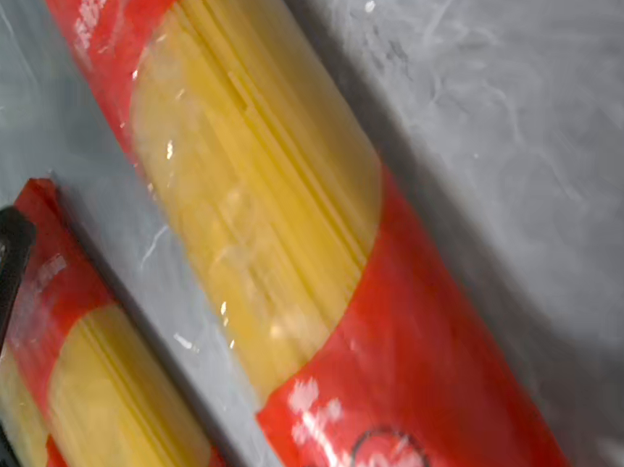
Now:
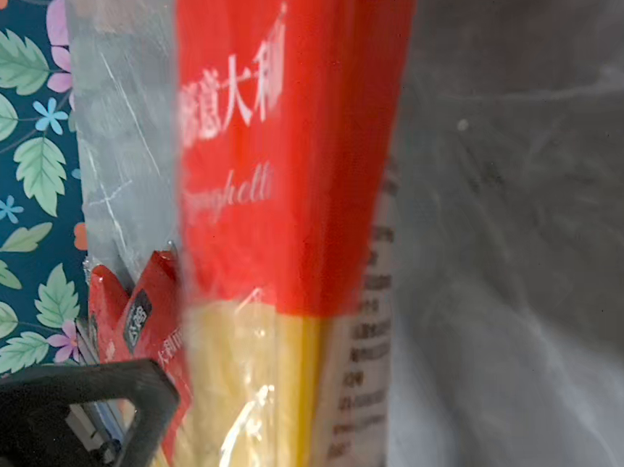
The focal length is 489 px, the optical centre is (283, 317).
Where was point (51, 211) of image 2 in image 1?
out of view
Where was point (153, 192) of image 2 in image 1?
[33, 117]
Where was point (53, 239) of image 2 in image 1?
out of view
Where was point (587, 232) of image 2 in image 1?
[475, 95]
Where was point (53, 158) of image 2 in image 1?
out of view
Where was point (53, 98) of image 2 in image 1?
out of view
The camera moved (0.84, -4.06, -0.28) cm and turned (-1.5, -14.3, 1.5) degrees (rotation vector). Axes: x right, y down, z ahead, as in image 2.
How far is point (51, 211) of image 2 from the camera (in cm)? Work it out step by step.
Same point in image 1: out of view, so can't triangulate
Estimated depth ≈ 54.3 cm
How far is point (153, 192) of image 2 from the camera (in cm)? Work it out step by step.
Same point in image 1: (33, 117)
Lens distortion: small, but non-square pixels can throw off triangulation
Estimated depth ≈ 32.1 cm
